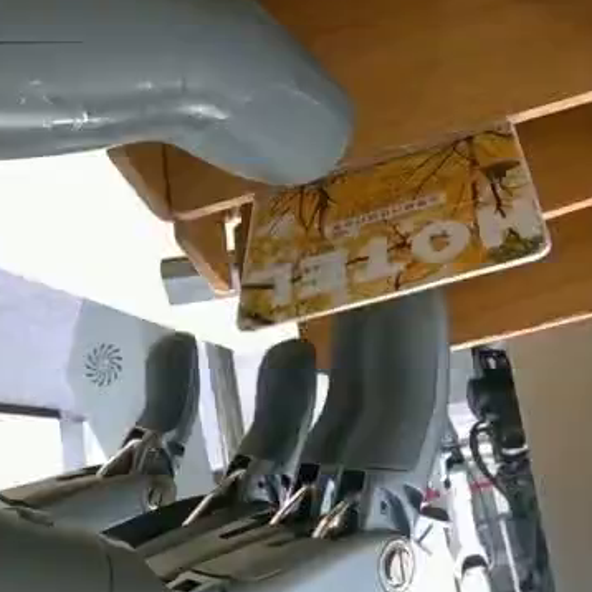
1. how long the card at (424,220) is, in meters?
It comes to about 0.054 meters.
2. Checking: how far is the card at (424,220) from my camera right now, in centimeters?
Roughly 12.8 centimeters.
